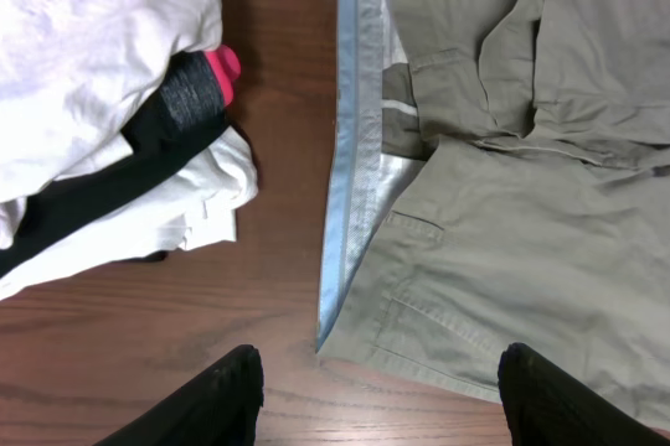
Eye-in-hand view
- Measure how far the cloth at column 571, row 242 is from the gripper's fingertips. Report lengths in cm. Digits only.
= 32.7
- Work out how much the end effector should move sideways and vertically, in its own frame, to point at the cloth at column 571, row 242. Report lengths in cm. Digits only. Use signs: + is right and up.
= [17.4, -10.7]
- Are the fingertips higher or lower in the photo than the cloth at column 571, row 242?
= lower
